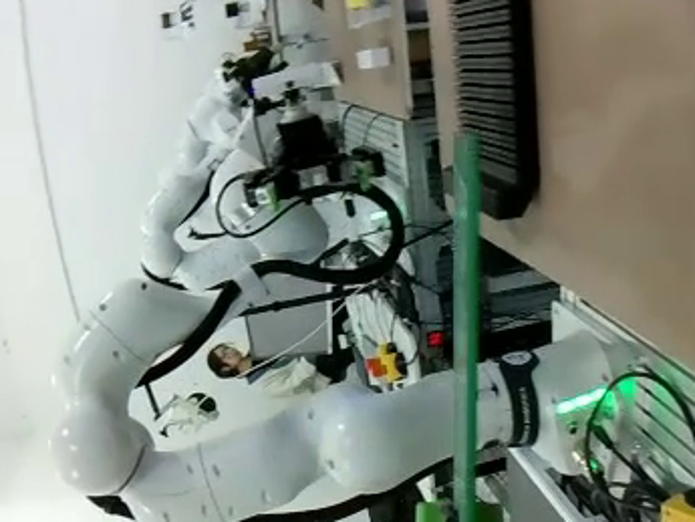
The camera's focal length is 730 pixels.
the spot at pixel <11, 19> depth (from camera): 4435 mm.
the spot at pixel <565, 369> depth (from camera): 896 mm.
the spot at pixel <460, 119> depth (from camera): 861 mm.
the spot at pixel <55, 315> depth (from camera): 5023 mm.
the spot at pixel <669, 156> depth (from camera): 477 mm.
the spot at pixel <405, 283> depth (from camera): 2079 mm.
